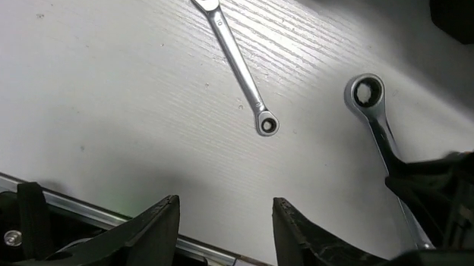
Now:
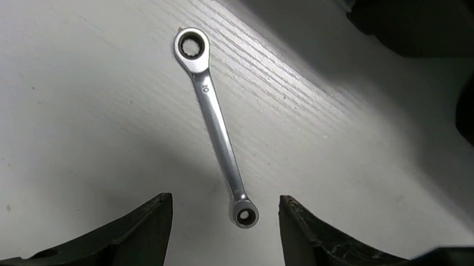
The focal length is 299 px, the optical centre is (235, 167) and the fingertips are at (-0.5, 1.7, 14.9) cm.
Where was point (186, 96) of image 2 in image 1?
[204, 31]
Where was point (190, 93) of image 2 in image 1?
[207, 28]
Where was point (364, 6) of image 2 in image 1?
out of view
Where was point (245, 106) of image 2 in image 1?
[252, 34]
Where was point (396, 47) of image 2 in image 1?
out of view
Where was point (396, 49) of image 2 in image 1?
out of view
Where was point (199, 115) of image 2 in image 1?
[217, 45]
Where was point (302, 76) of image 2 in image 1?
[294, 0]
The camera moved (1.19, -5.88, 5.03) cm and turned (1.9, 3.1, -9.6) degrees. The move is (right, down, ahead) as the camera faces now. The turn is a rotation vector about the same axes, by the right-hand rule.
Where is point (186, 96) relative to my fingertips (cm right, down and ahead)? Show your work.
Match in image 1: (204, 31)
Lens distortion: small
Corrected for the turn = (204, 31) rotated by (-1.9, -3.1, 9.6) degrees = (210, 38)
Shift in y = 38 − 96 = -58 px
Pixels from centre = 38 − 167 = -129 px
Depth = (focal length × move down − pixels from centre × move ahead) / shift = (299 × (-5.88) − (-129) × 5.03) / (-58) = (-1758.12 − (-648.87)) / (-58) = -1109.25 / (-58) = 19.1 cm
Right of the camera = (x − centre x) × depth / focal length = (186 − 235) × 19.1 / 299 = -3.1 cm
Down from the camera = (y − centre y) × depth / focal length = (96 − 167) × 19.1 / 299 = -4.5 cm
From the fingertips = (right, down, depth) − fingertips = (-3.1, -4.5, 19.1) − (-0.5, 1.7, 14.9) = (-2.6, -6.2, 4.2) cm
Is that point where the fingertips would close? no
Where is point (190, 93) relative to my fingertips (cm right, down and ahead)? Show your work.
Match in image 1: (207, 28)
Lens distortion: small
Corrected for the turn = (207, 28) rotated by (-1.9, -3.1, 9.6) degrees = (214, 35)
Shift in y = 35 − 93 = -58 px
Pixels from centre = 35 − 167 = -132 px
Depth = (focal length × move down − pixels from centre × move ahead) / shift = (299 × (-5.88) − (-132) × 5.03) / (-58) = (-1758.12 − (-663.96)) / (-58) = -1094.16 / (-58) = 18.9 cm
Right of the camera = (x − centre x) × depth / focal length = (190 − 235) × 18.9 / 299 = -2.8 cm
Down from the camera = (y − centre y) × depth / focal length = (93 − 167) × 18.9 / 299 = -4.7 cm
From the fingertips = (right, down, depth) − fingertips = (-2.8, -4.7, 18.9) − (-0.5, 1.7, 14.9) = (-2.3, -6.4, 4.0) cm
Is that point where the fingertips would close? no
